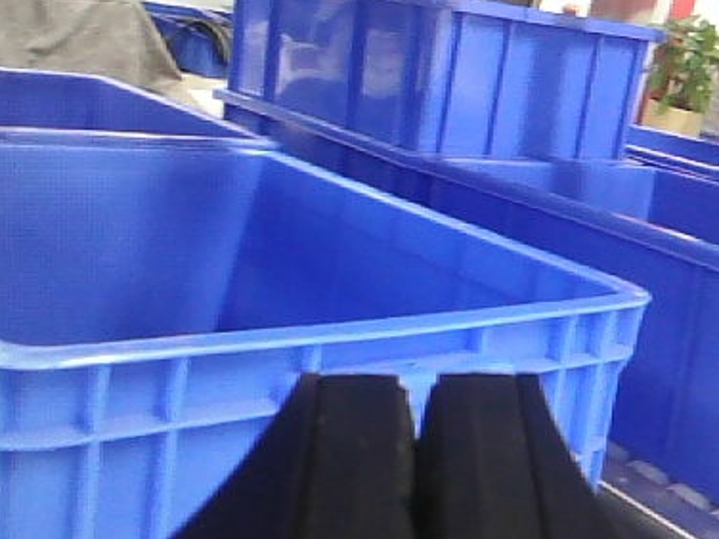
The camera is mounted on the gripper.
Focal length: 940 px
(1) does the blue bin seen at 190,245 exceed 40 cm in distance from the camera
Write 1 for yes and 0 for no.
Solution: 1
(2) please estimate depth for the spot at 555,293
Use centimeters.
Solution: The camera is 49.5 cm from the spot at 555,293.
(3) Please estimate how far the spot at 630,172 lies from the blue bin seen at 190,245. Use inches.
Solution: roughly 20.7 in
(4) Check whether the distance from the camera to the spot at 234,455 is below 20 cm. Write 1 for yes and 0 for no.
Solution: 0
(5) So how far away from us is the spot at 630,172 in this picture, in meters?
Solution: It's roughly 1.021 m from the lens.
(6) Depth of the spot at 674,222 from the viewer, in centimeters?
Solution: Its depth is about 101.9 cm.
